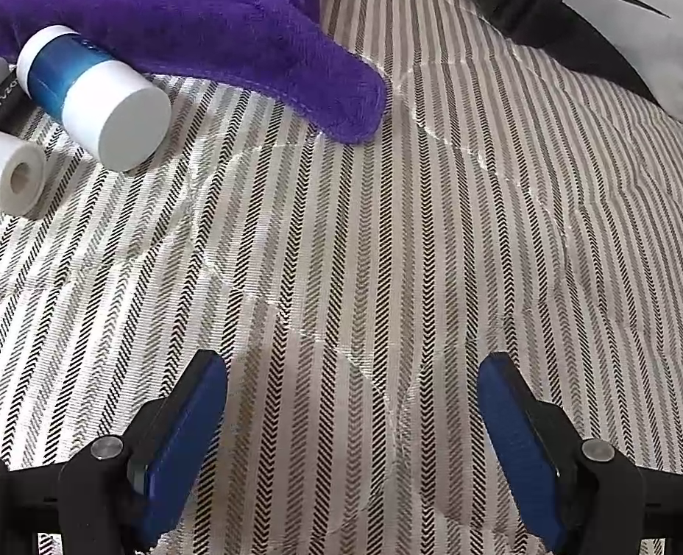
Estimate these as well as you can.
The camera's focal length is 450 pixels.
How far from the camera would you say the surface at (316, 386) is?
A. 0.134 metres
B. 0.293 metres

A

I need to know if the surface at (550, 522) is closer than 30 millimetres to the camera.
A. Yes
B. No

B

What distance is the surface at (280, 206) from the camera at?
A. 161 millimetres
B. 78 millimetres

A

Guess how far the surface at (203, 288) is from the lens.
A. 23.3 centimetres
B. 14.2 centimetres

B

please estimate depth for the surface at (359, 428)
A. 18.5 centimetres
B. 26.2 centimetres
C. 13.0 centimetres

C

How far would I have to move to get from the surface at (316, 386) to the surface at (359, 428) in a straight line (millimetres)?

18 millimetres

